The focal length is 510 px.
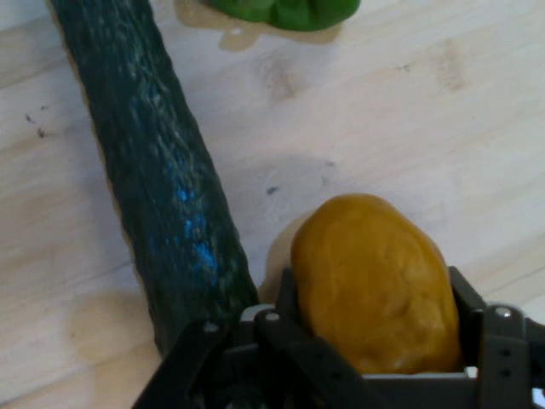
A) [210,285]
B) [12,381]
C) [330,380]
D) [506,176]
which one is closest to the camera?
[330,380]

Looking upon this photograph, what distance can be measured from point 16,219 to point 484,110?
0.204 m

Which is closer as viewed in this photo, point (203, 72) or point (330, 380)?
point (330, 380)

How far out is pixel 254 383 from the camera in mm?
129

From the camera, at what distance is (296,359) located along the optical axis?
0.108m

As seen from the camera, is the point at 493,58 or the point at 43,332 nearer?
the point at 43,332

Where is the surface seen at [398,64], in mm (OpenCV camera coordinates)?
(56, -62, 231)

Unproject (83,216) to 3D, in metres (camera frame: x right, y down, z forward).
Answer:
(-0.077, 0.005, 0.211)

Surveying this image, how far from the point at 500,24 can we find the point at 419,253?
0.141 metres

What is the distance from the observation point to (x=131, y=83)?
0.612 feet

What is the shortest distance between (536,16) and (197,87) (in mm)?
159

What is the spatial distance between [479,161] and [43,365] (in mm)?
198

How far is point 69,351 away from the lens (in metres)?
0.203

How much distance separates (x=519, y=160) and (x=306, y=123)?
95 millimetres

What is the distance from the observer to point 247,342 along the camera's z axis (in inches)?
5.17

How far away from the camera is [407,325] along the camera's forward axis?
0.459ft

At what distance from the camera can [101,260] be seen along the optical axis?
0.685 feet

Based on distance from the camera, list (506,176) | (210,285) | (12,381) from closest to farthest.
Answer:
(210,285) → (12,381) → (506,176)

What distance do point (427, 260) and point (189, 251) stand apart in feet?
0.255

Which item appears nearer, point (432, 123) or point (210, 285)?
point (210, 285)

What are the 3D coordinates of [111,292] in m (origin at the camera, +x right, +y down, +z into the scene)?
(-0.064, 0.035, 0.207)

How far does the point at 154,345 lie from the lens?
206mm

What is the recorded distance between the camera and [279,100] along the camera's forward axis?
22.4cm
